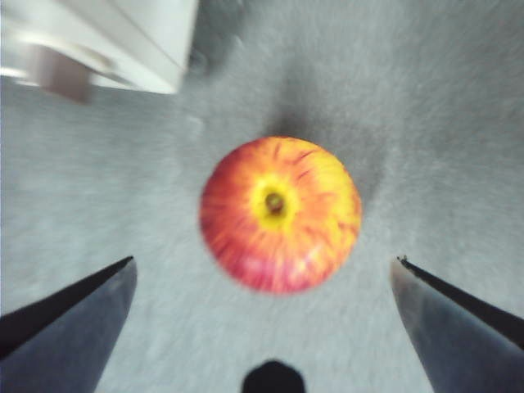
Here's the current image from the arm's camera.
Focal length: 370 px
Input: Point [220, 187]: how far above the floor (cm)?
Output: 5.9 centimeters
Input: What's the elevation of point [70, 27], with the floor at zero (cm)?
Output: 10.6 centimeters
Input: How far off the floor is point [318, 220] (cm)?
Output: 6.2 centimeters
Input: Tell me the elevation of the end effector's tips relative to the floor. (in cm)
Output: 8.2 centimeters
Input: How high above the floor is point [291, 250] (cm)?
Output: 6.3 centimeters
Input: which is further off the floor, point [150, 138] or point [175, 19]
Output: point [175, 19]
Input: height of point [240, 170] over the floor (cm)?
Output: 6.0 centimeters
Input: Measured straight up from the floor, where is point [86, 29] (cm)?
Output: 10.4 centimeters
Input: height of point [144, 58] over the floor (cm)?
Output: 7.4 centimeters
